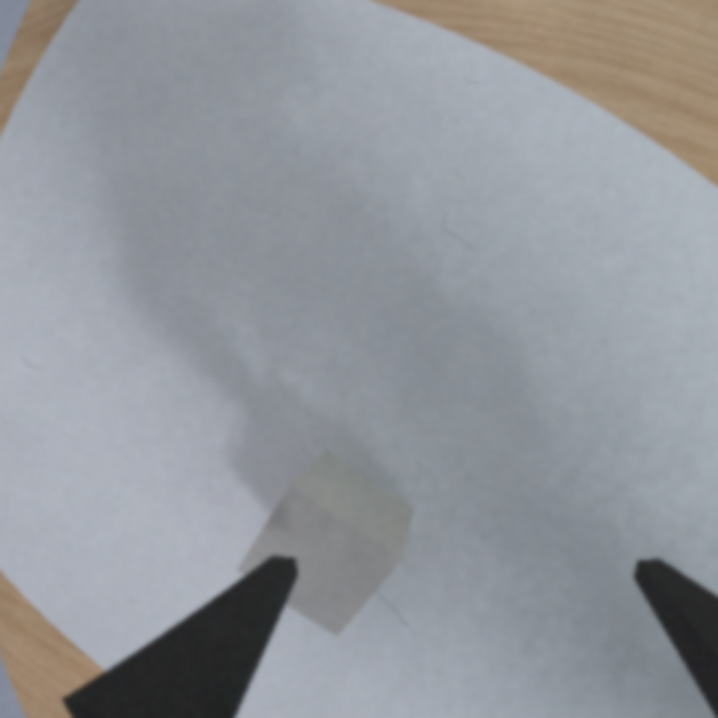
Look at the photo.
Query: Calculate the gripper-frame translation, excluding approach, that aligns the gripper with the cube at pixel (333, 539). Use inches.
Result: 1.3in to the left; 0.1in up
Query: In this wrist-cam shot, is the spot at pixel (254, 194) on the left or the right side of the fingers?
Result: left
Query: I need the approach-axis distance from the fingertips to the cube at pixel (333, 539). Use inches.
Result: 0.4in
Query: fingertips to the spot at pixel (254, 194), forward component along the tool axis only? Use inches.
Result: 1.9in
